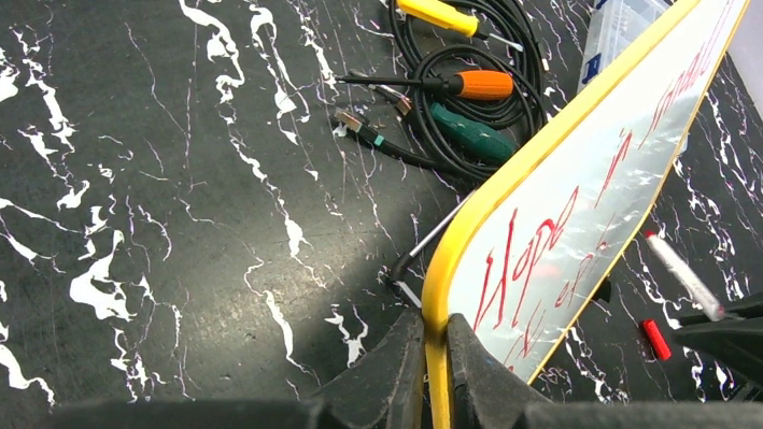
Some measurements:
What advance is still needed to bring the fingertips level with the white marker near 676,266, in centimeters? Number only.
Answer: 12.8
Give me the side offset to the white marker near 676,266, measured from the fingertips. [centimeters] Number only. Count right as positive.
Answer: 17.1
